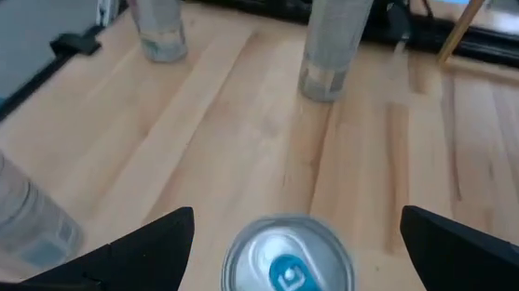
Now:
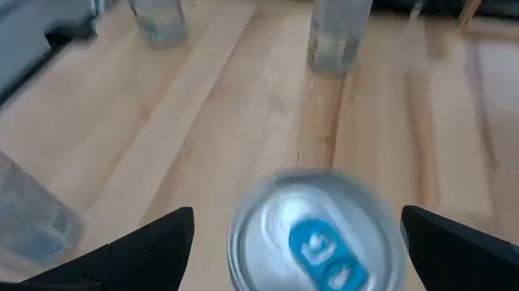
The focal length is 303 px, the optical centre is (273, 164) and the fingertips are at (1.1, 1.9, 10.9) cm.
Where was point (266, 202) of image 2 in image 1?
[254, 239]
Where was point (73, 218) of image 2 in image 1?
[75, 228]
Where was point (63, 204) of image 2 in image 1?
[67, 213]
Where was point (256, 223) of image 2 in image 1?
[245, 255]
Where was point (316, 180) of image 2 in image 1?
[294, 225]
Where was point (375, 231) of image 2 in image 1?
[337, 268]
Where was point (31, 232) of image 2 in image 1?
[35, 240]
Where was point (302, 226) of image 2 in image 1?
[280, 261]
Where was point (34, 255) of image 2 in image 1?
[37, 260]
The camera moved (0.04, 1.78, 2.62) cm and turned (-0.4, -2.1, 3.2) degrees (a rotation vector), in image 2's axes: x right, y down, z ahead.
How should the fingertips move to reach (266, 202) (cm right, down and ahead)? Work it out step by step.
Match in image 1: (254, 239)
Lens distortion: small
With the camera's turn undone = (254, 239) rotated by (0.4, 2.1, -3.2) degrees = (269, 237)
Disparity in y = 237 - 202 = 35 px
Pixels from centre = 237 - 164 = 73 px
Depth = (focal length * move down - pixels from centre * move ahead) / disparity = (303 * 1.78 - 73 * 2.62) / 35 = (539.34 - 191.26) / 35 = 348.08 / 35 = 9.9 cm
Right of the camera = (x - centre x) * depth / focal length = (266 - 273) * 9.9 / 303 = -0.2 cm
Down from the camera = (y - centre y) * depth / focal length = (202 - 164) * 9.9 / 303 = 1.2 cm
Offset = (right, down, depth) - fingertips = (-0.2, 1.2, 9.9) - (1.1, 1.9, 10.9) = (-1.3, -0.7, -1.0) cm
Would closing now pinch that exact spot? yes
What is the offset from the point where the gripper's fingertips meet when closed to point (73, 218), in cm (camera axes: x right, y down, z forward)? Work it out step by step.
Match in image 1: (75, 228)
Lens distortion: small
With the camera's turn undone = (75, 228) rotated by (0.4, 2.1, -3.2) degrees = (94, 235)
Disparity in x = 94 - 73 = 21 px
Pixels from centre = 94 - 273 = -179 px
Depth = (focal length * move right - pixels from centre * move ahead) / disparity = (303 * 0.04 - (-179) * 2.62) / 21 = (12.12 - (-468.98)) / 21 = 481.1 / 21 = 22.9 cm
Right of the camera: about -15.3 cm
Down from the camera: about 4.2 cm
Offset = (right, down, depth) - fingertips = (-15.3, 4.2, 22.9) - (1.1, 1.9, 10.9) = (-16.4, 2.3, 12.0) cm
Would closing now pinch that exact spot? no
